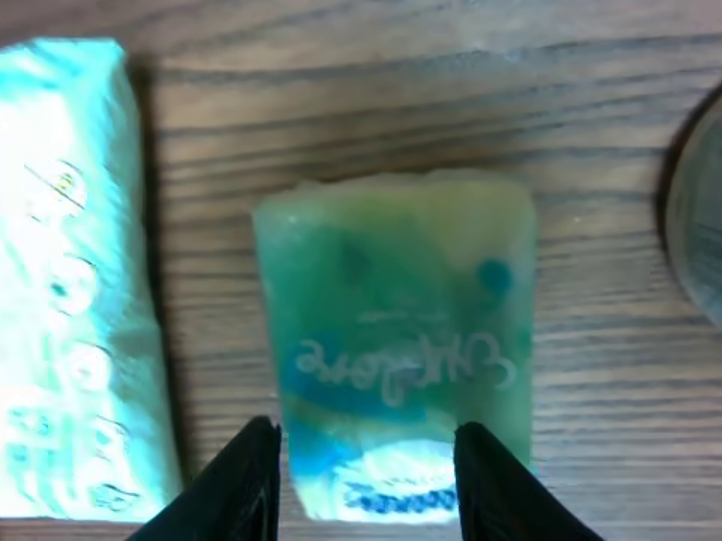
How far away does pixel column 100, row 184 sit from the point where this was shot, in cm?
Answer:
10.0
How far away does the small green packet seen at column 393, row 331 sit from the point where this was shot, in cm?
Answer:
9.1
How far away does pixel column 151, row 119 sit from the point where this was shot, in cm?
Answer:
11.7
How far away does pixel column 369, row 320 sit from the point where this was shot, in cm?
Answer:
9.0
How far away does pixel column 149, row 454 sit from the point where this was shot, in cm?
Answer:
11.9
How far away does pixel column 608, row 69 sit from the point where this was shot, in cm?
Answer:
10.0
